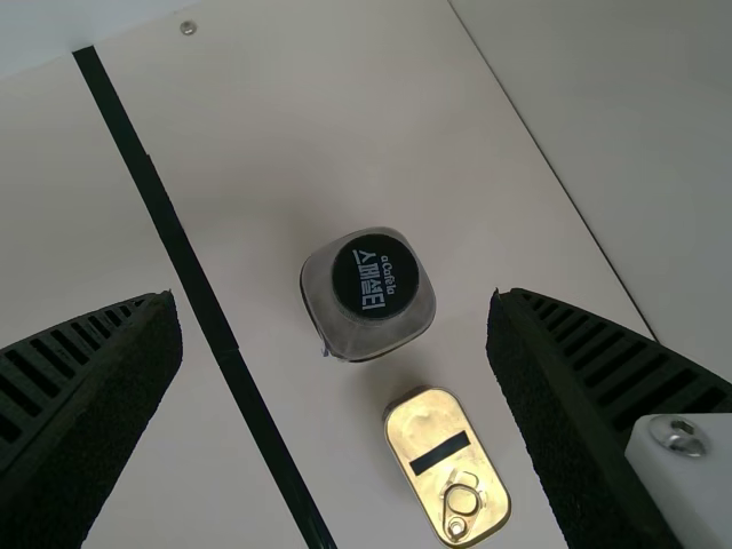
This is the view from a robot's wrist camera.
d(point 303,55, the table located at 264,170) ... 0.113 m.
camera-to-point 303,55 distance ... 0.395 m.
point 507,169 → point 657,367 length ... 0.334 m.
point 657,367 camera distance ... 0.078 m.
